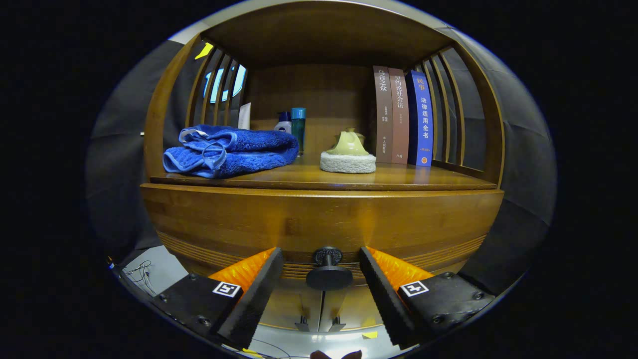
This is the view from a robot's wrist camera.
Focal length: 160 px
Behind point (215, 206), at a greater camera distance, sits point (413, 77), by 12 centimetres.
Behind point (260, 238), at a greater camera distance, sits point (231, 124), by 24 centimetres.
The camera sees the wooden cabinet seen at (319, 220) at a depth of 12 centimetres.
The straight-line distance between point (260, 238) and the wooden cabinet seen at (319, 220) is 6 centimetres.
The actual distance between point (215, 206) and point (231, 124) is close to 36 centimetres.
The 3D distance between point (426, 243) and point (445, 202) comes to 5 centimetres.
